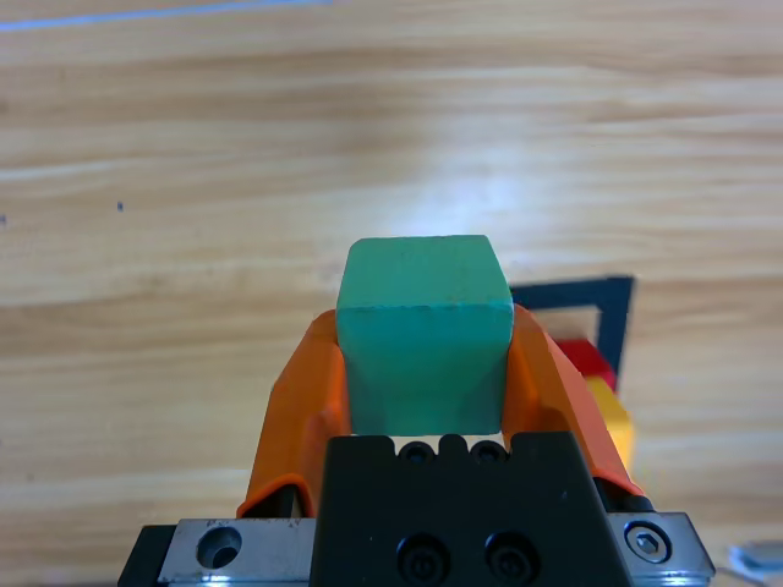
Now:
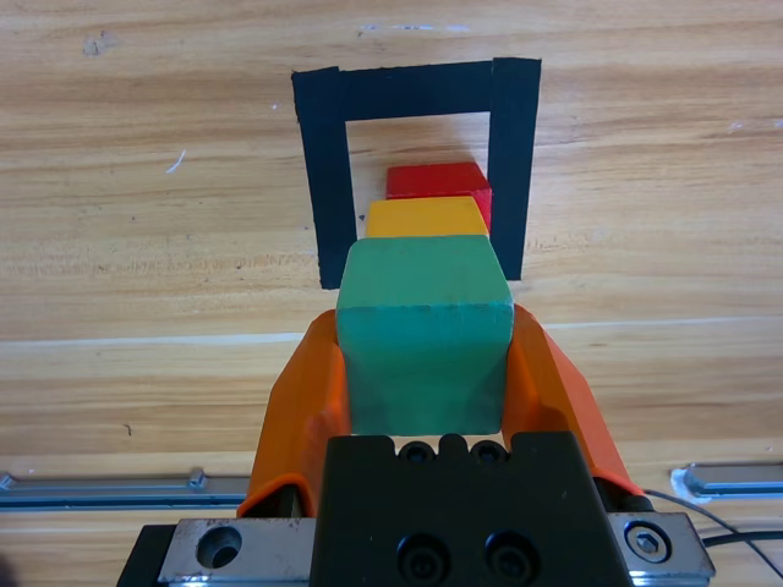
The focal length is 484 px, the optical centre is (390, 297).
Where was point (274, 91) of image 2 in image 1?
hidden
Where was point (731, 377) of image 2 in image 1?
[777, 477]
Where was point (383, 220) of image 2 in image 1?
hidden
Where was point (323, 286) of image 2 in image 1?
hidden
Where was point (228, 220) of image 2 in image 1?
hidden
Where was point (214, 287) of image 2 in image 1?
hidden
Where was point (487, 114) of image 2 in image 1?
[600, 309]
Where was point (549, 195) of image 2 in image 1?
[641, 357]
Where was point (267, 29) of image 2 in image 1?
hidden
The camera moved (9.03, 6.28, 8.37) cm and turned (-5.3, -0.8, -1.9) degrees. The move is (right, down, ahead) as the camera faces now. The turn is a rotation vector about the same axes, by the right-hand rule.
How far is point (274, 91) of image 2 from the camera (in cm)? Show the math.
Same point in image 1: hidden, so can't triangulate
Depth by eye ≈ 20.2 cm
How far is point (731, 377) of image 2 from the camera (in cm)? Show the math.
Same point in image 1: (777, 477)
Lens distortion: small
Without the rotation = (777, 477) rotated by (5.3, 0.8, 1.9) degrees = (771, 442)
Parallax in y = 442 - 377 = 65 px
Pixels from centre = 442 - 297 = 145 px
Depth = (focal length × move down - pixels from centre × move ahead) / parallax = (484 × 6.28 - 145 × 8.37) / 65 = (3039.52 - 1213.65) / 65 = 1825.87 / 65 = 28.1 cm
